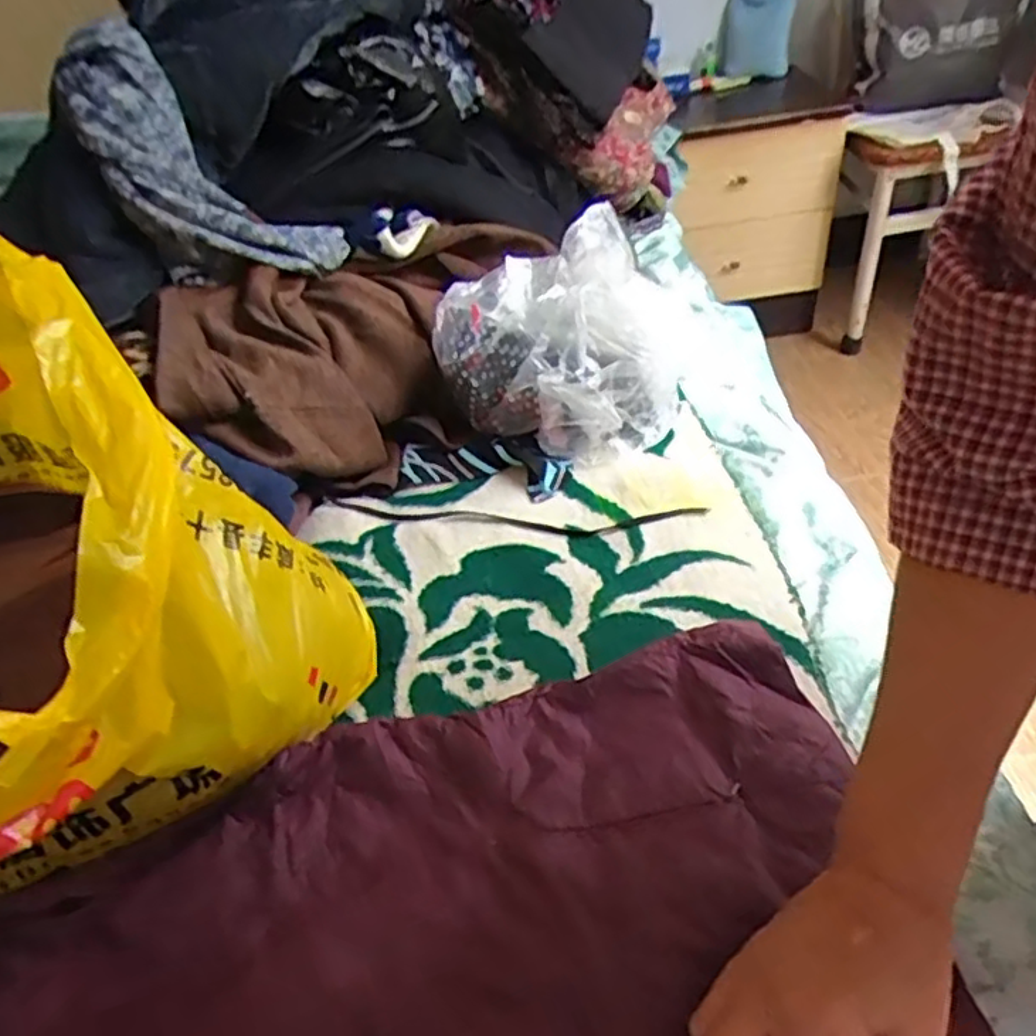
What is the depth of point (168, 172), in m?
0.669
